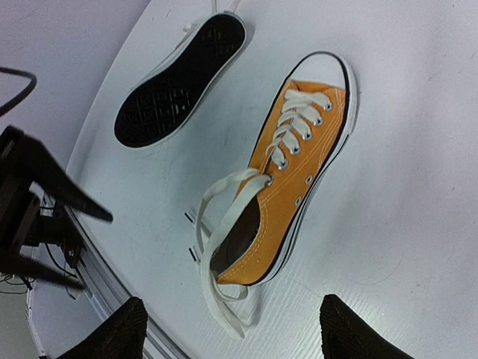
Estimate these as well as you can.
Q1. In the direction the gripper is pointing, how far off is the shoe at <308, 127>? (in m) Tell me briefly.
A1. 0.14 m or so.

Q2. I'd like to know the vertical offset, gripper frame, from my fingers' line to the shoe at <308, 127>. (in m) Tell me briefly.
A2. It's 0.04 m up.

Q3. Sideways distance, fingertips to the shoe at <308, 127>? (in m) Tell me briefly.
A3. It comes to 0.06 m to the right.

